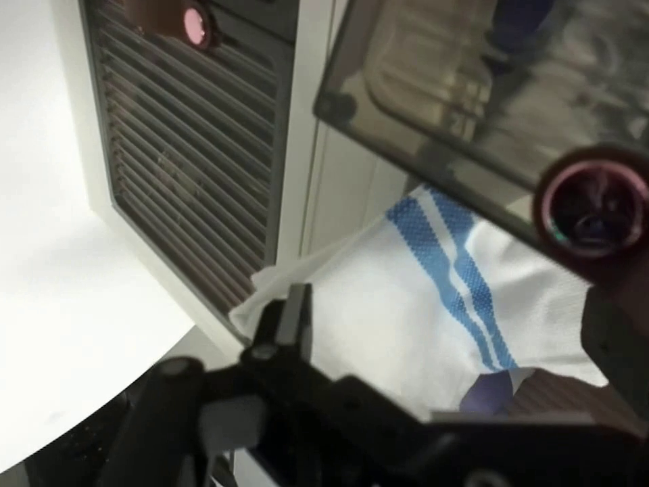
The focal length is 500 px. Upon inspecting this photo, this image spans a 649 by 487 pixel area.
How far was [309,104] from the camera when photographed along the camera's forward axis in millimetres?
190

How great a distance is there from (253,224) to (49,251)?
0.959 feet

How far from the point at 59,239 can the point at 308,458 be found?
1.421ft

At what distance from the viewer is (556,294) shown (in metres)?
0.195

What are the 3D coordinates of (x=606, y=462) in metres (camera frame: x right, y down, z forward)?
(0.050, 0.039, 0.084)

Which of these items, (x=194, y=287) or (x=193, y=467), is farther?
(x=194, y=287)

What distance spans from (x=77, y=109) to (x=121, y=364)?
32.9 cm

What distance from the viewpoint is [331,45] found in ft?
0.567

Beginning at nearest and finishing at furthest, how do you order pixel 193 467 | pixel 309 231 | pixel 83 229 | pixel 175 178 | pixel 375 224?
pixel 193 467 < pixel 375 224 < pixel 309 231 < pixel 175 178 < pixel 83 229

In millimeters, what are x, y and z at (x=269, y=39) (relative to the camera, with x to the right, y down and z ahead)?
(-21, -80, 197)

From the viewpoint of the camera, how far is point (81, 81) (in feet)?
1.203

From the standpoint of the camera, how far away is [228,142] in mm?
249

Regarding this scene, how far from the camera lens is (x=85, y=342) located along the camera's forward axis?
1.795 feet

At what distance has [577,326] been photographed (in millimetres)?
194

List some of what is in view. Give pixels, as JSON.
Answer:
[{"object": "towel", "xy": [378, 304]}, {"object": "swung-out door", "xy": [501, 155]}]

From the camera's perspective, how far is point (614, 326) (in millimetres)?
140

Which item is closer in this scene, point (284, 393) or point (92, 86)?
point (284, 393)

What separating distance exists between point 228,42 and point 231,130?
0.137 ft
